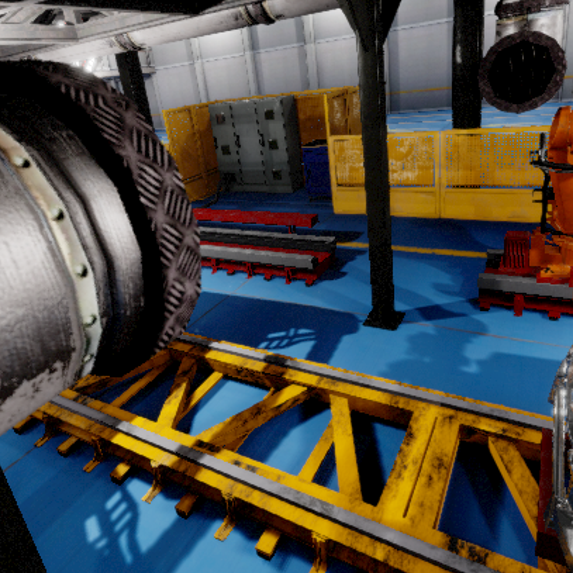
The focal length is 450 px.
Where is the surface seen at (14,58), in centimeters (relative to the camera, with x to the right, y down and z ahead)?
(-403, -340, 627)

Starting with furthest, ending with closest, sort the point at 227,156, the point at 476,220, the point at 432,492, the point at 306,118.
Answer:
1. the point at 227,156
2. the point at 306,118
3. the point at 476,220
4. the point at 432,492

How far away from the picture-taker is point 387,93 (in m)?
22.4

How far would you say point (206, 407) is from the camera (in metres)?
4.15

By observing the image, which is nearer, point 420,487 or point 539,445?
point 420,487

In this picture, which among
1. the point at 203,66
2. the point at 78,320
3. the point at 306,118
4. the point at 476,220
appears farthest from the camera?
the point at 203,66

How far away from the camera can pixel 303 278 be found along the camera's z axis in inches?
241

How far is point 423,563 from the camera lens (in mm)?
2538

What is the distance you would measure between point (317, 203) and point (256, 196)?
6.05 ft

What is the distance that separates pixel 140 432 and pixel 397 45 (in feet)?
75.5

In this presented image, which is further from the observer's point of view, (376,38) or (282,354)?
(282,354)

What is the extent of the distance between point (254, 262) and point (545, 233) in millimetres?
3598

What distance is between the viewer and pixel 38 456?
385cm

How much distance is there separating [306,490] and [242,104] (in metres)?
9.09

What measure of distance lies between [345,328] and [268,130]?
6595 mm

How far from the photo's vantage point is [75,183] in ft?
1.99

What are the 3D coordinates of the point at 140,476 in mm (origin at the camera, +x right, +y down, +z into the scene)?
(-1107, 1401, 3550)

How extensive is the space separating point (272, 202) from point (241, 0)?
594 centimetres

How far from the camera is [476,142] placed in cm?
701

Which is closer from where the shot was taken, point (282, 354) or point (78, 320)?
point (78, 320)

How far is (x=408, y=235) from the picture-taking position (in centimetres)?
725

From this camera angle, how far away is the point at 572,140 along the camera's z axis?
10.9 feet

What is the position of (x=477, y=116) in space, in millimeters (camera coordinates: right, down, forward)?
(3344, -3012, 7653)
